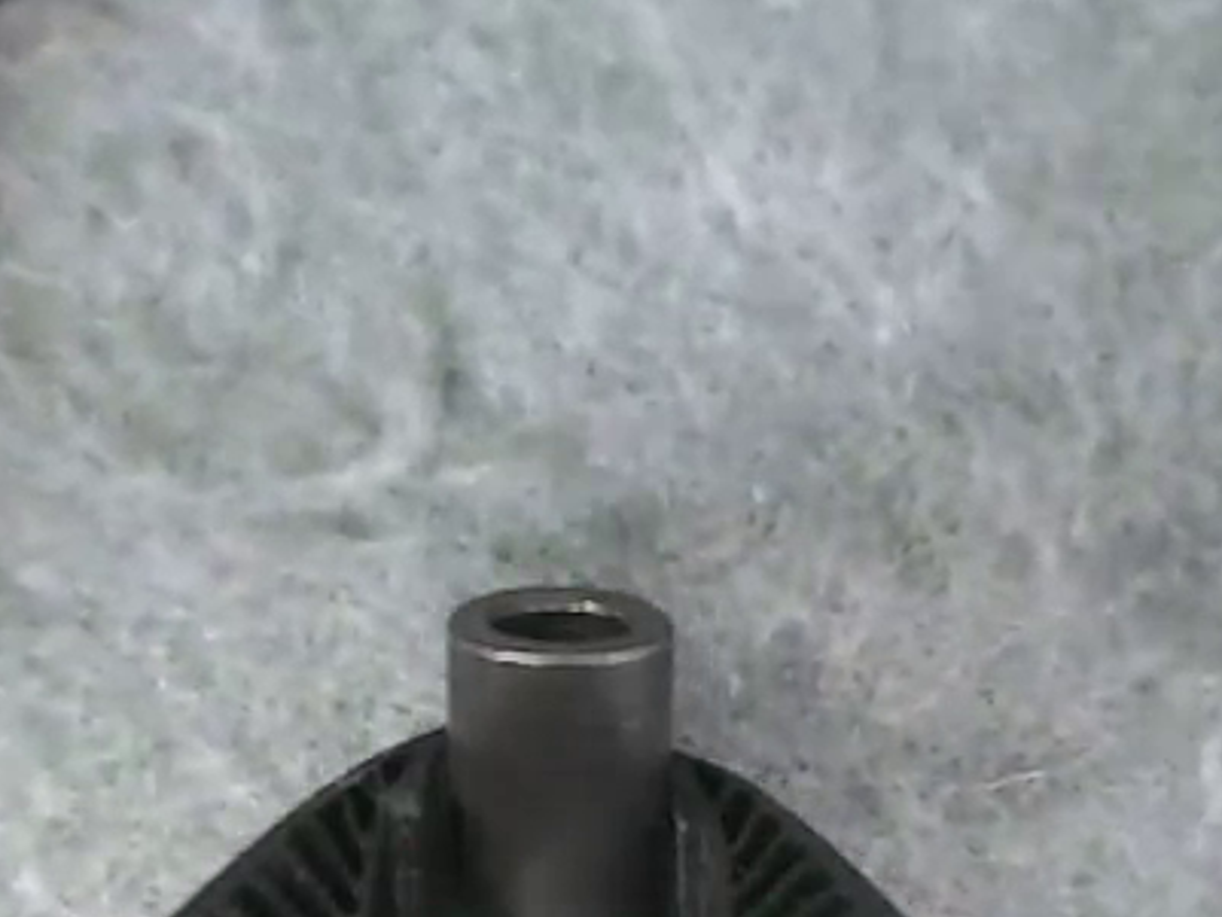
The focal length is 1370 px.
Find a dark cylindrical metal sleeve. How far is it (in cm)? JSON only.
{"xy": [559, 671], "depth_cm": 10.9}
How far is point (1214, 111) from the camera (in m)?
0.122
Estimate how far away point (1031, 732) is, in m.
0.132
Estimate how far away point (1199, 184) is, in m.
0.123
